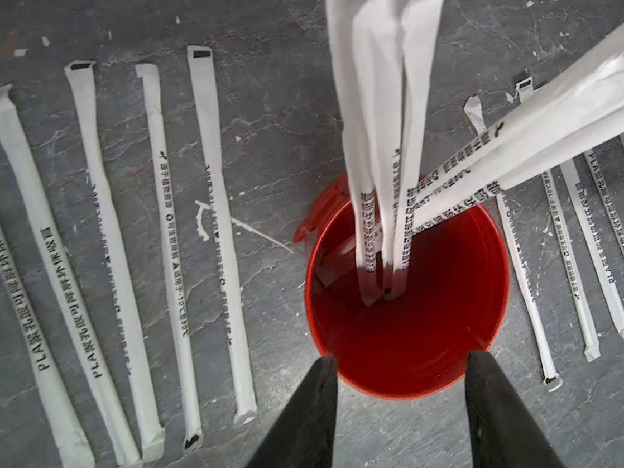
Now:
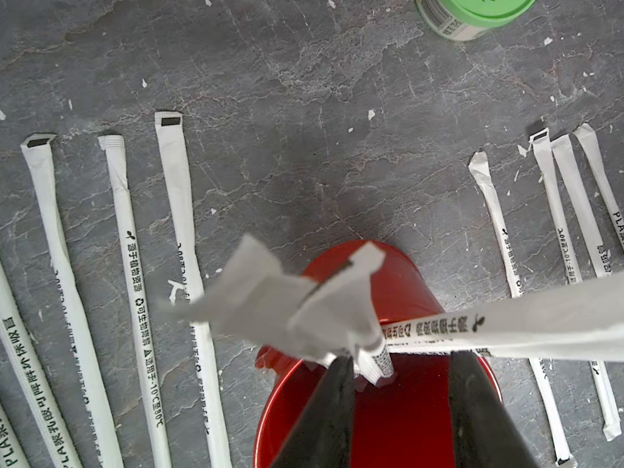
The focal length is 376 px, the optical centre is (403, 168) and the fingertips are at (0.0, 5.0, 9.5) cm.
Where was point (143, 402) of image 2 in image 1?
[170, 314]
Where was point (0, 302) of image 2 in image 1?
[39, 214]
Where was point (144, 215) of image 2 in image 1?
[174, 139]
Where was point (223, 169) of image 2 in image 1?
[247, 100]
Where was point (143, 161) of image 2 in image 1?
[175, 90]
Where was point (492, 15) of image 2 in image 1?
out of view
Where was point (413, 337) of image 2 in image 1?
[440, 180]
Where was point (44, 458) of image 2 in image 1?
[74, 366]
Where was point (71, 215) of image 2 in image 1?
[107, 136]
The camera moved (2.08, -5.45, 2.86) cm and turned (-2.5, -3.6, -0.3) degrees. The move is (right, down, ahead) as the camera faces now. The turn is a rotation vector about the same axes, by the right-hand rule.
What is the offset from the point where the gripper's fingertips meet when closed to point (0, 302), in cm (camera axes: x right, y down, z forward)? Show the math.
Match in image 1: (39, 214)
Lens distortion: small
Without the rotation = (39, 214) rotated by (2.5, 3.6, 0.3) degrees = (83, 194)
Parallax in y = 194 − 302 = -108 px
Pixels from centre = 194 − 168 = 26 px
Depth = (focal length × move down − pixels from centre × move ahead) ÷ parallax = (376 × (-5.45) − 26 × 2.86) ÷ (-108) = (-2049.2 − 74.36) ÷ (-108) = -2123.56 ÷ (-108) = 19.7 cm
Right of the camera ≈ -21.1 cm
Down from the camera ≈ 6.6 cm
From the fingertips = (right, down, depth) − fingertips = (-21.1, 6.6, 19.7) − (0.0, 5.0, 9.5) = (-21.1, 1.6, 10.2) cm
Between the fingers? no
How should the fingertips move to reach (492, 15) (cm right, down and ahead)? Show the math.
Match in image 1: out of view, so can't triangulate
Depth by eye ≈ 20.6 cm
Right of the camera ≈ 4.9 cm
Down from the camera ≈ -7.8 cm
From the fingertips = (right, down, depth) − fingertips = (4.9, -7.8, 20.6) − (0.0, 5.0, 9.5) = (4.9, -12.8, 11.1) cm
Between the fingers? no
